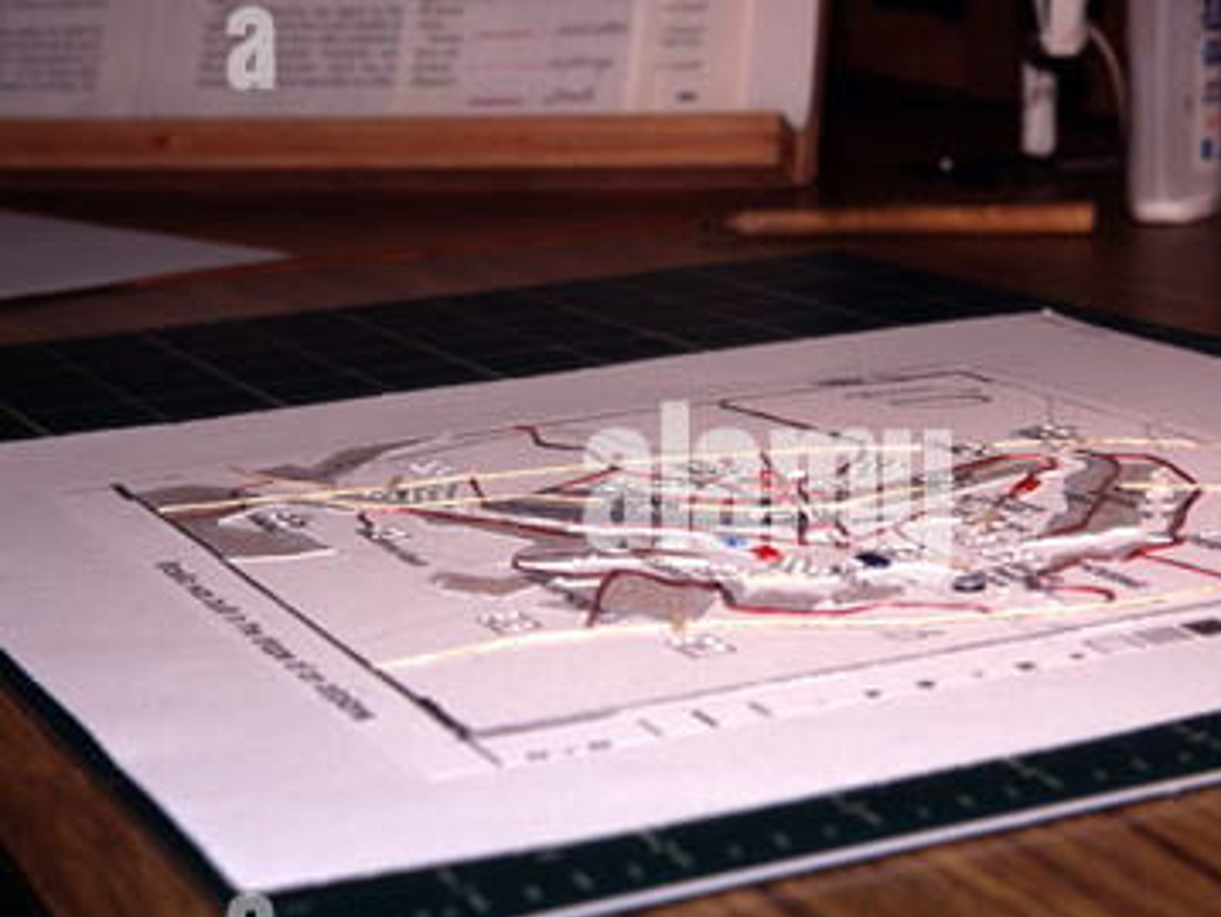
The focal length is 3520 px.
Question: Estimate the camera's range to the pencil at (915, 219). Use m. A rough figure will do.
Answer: 1.6 meters

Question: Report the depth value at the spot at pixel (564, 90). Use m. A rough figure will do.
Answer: 1.8 meters

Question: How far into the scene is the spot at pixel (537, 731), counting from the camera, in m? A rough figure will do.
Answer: 1.0 meters

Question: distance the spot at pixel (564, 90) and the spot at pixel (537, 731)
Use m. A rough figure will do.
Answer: 0.8 meters

